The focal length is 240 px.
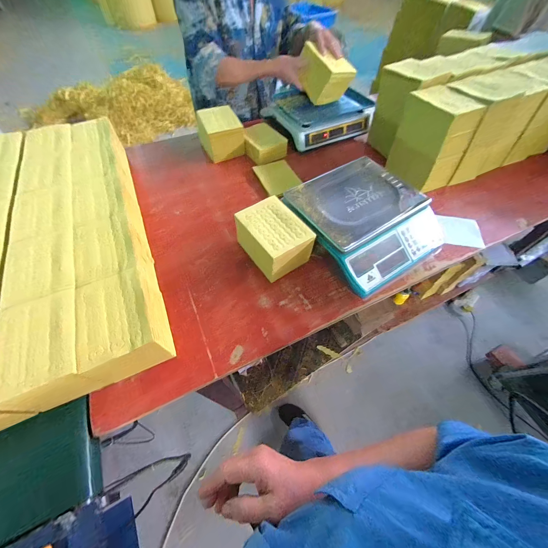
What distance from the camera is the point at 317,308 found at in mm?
551

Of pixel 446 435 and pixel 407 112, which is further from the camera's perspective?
pixel 407 112

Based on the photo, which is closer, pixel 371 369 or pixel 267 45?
pixel 267 45

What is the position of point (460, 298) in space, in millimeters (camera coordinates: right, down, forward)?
(1165, 154, 1520)

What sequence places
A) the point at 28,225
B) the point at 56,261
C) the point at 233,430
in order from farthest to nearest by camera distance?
the point at 233,430 > the point at 28,225 > the point at 56,261

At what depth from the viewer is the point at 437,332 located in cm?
135.7

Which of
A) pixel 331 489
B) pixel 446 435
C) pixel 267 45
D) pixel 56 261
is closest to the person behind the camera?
pixel 331 489

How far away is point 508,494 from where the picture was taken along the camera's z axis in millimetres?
179

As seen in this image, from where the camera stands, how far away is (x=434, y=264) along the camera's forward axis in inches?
24.15

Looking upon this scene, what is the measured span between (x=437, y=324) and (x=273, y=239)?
130.1 centimetres

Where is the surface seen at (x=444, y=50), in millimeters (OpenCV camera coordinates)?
(663, -870, 949)

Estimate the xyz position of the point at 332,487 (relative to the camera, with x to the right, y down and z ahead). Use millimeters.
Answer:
(57, 209, 239)

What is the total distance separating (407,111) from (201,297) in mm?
770

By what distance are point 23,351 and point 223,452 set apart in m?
1.012

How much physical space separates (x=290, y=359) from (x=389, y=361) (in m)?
0.704

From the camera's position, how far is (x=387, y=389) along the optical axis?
1.345 m

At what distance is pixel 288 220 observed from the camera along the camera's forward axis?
556 mm

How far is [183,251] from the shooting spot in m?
0.635

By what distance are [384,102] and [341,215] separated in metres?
0.505

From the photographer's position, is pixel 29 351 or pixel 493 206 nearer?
pixel 29 351

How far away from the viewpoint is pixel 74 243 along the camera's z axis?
50.3 cm

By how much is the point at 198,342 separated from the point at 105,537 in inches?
11.48

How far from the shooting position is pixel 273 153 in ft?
2.616
